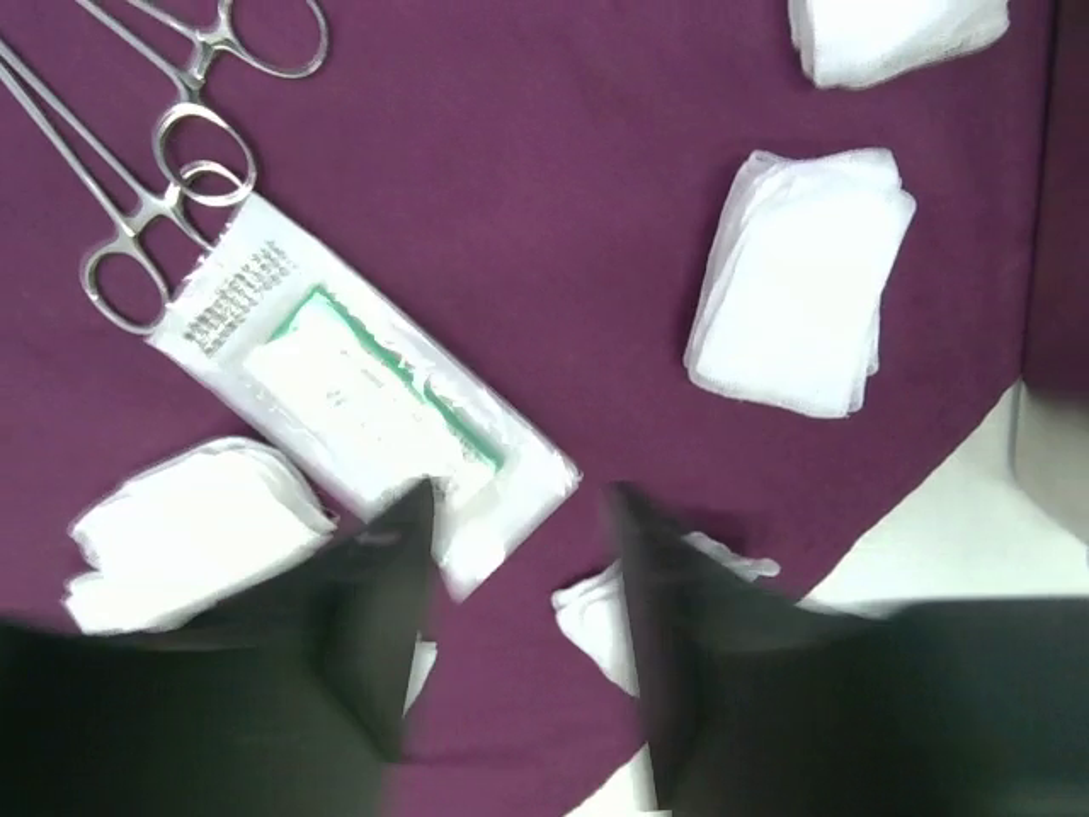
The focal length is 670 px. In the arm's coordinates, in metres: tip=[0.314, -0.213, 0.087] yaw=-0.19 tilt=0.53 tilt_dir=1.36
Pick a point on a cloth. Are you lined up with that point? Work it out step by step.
Cloth: pixel (810, 230)
Where the gripper would land: (528, 390)
Gap right in the image ≈ 0.079 m
Gap up in the image ≈ 0.051 m
Image right, in the arm's axes = (cos(yaw), sin(yaw)) = (cos(-0.19), sin(-0.19)) = (0.982, -0.189)
Image up, in the arm's axes = (-sin(yaw), cos(yaw)) = (0.189, 0.982)
Move = gap right * image right + gap up * image up = 0.079 * (0.982, -0.189) + 0.051 * (0.189, 0.982) = (0.087, 0.035) m
New position = tip + move = (0.314, -0.213) + (0.087, 0.035) = (0.401, -0.178) m
Length of the move = sqrt(0.087^2 + 0.035^2) = 0.094 m
Lined up (within 0.02 m)? 0.094 >= 0.02, so no
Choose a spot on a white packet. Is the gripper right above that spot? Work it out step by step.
White packet: pixel (274, 322)
Where the gripper would land: (528, 390)
Gap right in the image ≈ -0.078 m
Gap up in the image ≈ 0.024 m
Image right, in the arm's axes = (cos(yaw), sin(yaw)) = (cos(-0.19), sin(-0.19)) = (0.982, -0.189)
Image up, in the arm's axes = (-sin(yaw), cos(yaw)) = (0.189, 0.982)
Move = gap right * image right + gap up * image up = -0.078 * (0.982, -0.189) + 0.024 * (0.189, 0.982) = (-0.072, 0.038) m
New position = tip + move = (0.314, -0.213) + (-0.072, 0.038) = (0.242, -0.175) m
Length of the move = sqrt((-0.072)^2 + 0.038^2) = 0.081 m
Lined up (within 0.02 m)? 0.081 >= 0.02, so no
